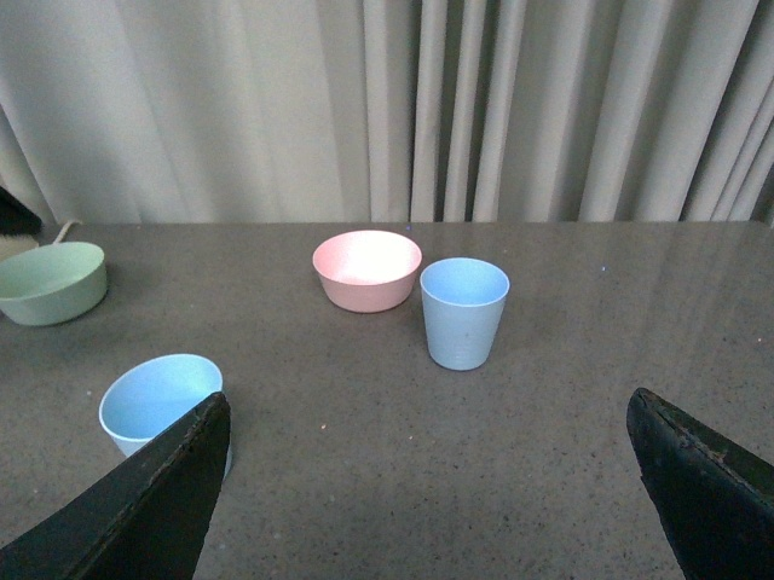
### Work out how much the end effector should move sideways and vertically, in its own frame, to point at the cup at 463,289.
Right: 6.4 centimetres, down: 15.5 centimetres

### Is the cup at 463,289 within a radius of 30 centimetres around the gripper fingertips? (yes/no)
No

